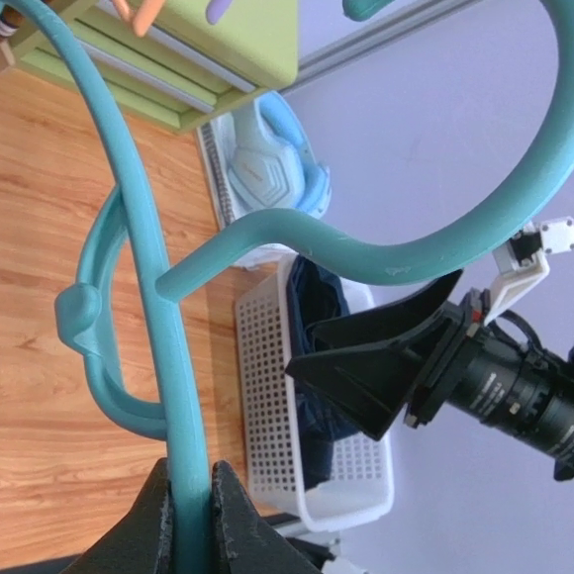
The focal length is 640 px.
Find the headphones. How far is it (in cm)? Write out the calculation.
Position in the image: (278, 175)
Edges: (235, 189), (309, 144)
Size in the image = √((309 - 235)² + (189 - 144)²) = 87 px
Actual size ≈ 11.7 cm
Distance from the camera = focal length · actual size / size in the image = 640 · 11.7 / 87 = 86.1 cm
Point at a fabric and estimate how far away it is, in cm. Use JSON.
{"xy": [318, 299], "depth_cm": 78.0}
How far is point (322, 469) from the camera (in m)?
0.87
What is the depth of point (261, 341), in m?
0.82
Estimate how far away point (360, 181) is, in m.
1.00
